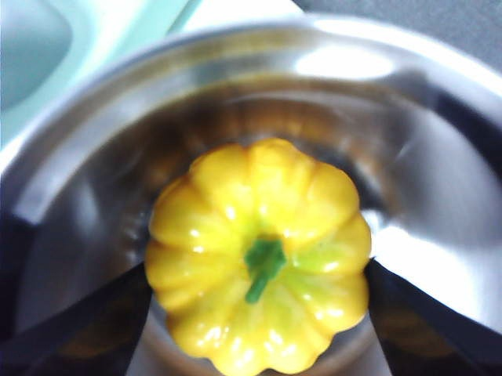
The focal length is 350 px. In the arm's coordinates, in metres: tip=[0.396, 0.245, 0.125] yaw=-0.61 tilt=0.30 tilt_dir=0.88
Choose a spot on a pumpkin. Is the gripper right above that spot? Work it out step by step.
Pumpkin: pixel (259, 254)
Spot straight below the gripper: (260, 271)
Error right in the picture ≈ -0.001 m
Error up in the picture ≈ 0.012 m
Picture right, in the arm's axes = (cos(yaw), sin(yaw)) = (cos(-0.61), sin(-0.61)) = (0.820, -0.573)
Picture up, in the arm's axes = (-sin(yaw), cos(yaw)) = (0.573, 0.820)
Move = error right × picture right + error up × picture up = -0.001 × (0.820, -0.573) + 0.012 × (0.573, 0.820) = (0.006, 0.010) m
Target = tip + move = (0.396, 0.245) + (0.006, 0.010) = (0.402, 0.255) m
Distance to move = √(0.006² + 0.010²) = 0.012 m
Lined up (within 0.02 m)? 0.012 < 0.02, so yes
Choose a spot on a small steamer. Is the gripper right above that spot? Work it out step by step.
Small steamer: pixel (409, 103)
Spot straight below the gripper: (260, 271)
Error right in the picture ≈ 0.049 m
Error up in the picture ≈ 0.059 m
Picture right, in the arm's axes = (cos(yaw), sin(yaw)) = (cos(-0.61), sin(-0.61)) = (0.820, -0.573)
Picture up, in the arm's axes = (-sin(yaw), cos(yaw)) = (0.573, 0.820)
Move = error right × picture right + error up × picture up = 0.049 × (0.820, -0.573) + 0.059 × (0.573, 0.820) = (0.074, 0.020) m
Target = tip + move = (0.396, 0.245) + (0.074, 0.020) = (0.470, 0.265) m
Distance to move = √(0.074² + 0.020²) = 0.077 m
Lined up (within 0.02 m)? 0.077 ≥ 0.02, so no
